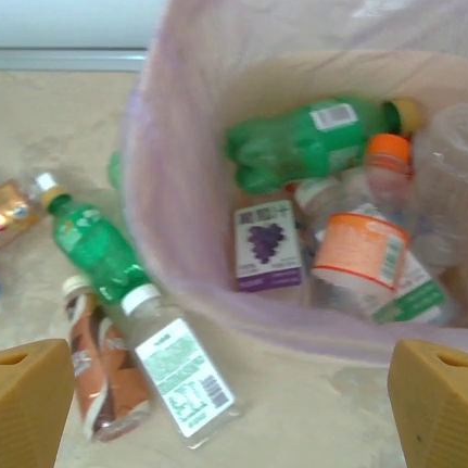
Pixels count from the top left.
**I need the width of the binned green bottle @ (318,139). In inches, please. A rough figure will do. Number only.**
2

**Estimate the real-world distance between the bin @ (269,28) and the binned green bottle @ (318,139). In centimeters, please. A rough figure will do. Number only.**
9

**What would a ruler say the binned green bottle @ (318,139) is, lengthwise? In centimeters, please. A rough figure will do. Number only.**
16

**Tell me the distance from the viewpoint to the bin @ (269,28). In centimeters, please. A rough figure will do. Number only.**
31

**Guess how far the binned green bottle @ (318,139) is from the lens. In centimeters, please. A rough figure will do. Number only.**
33

